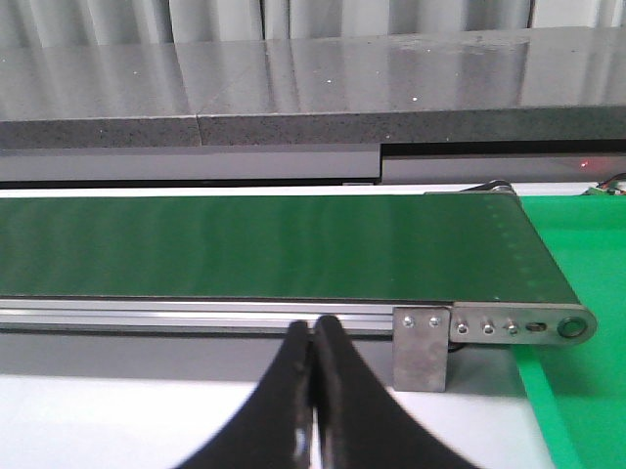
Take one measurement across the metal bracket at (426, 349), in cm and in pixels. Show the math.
Physical size ≈ 3.3 cm
Edges: (393, 349), (447, 349)
Apparent size = 447 - 393 = 54 px
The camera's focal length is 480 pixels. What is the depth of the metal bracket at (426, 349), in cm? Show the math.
Distance = focal length * physical size / apparent size = 480 * 3.3 / 54 = 29.3 cm
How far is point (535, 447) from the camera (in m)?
0.283
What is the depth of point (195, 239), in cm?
37.5
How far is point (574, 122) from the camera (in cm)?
54.5
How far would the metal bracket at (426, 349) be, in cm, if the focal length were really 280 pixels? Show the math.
Distance = focal length * physical size / apparent size = 280 * 3.3 / 54 = 17.1 cm
